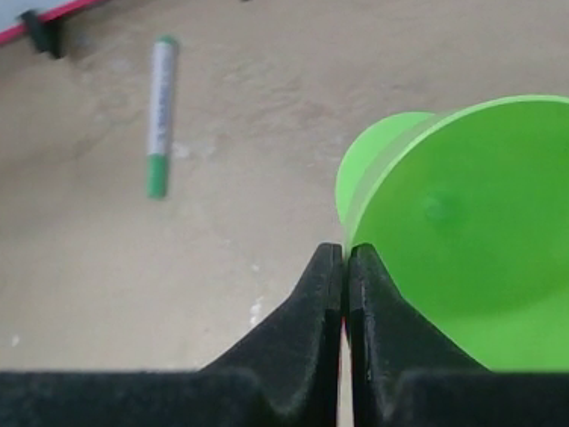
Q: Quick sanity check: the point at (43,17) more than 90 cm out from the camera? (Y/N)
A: N
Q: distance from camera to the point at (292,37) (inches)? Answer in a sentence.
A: The point at (292,37) has a depth from the camera of 19 in.
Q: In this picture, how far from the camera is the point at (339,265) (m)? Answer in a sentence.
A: The point at (339,265) appears at a camera distance of 0.13 m.
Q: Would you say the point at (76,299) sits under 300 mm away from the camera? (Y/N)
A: N
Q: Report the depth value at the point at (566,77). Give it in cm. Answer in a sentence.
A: The point at (566,77) sits 41 cm from the camera.
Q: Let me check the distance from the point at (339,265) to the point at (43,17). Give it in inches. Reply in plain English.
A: Straight-line distance, the point at (339,265) to the point at (43,17): 18 in.
